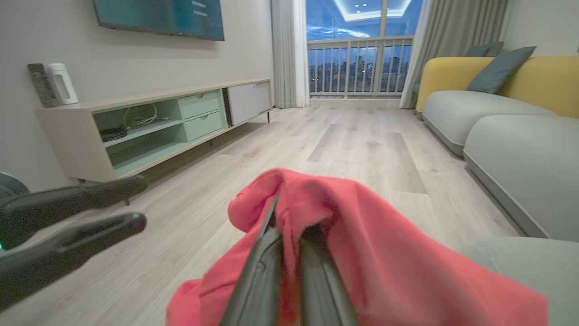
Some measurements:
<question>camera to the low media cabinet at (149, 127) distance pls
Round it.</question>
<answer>About 136cm.</answer>
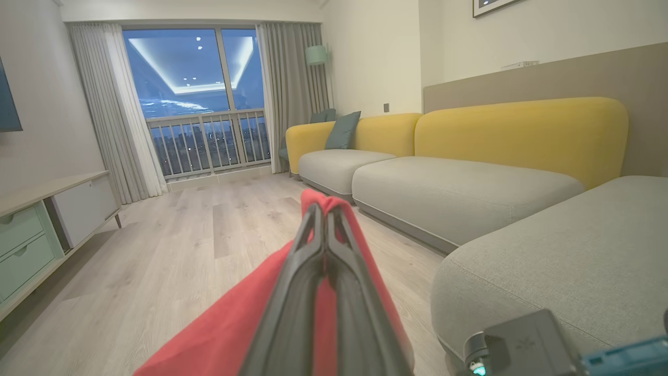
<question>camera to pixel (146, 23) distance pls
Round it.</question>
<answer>About 319cm.</answer>
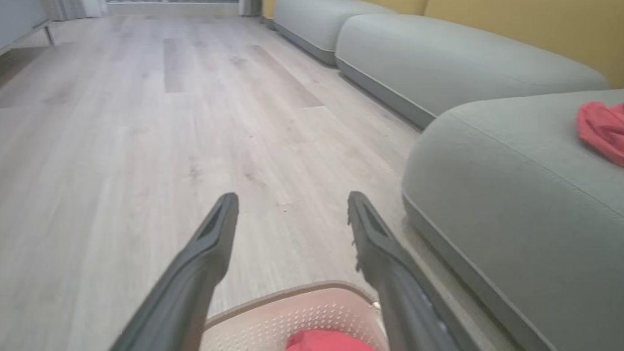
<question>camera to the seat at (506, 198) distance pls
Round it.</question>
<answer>About 49cm.</answer>
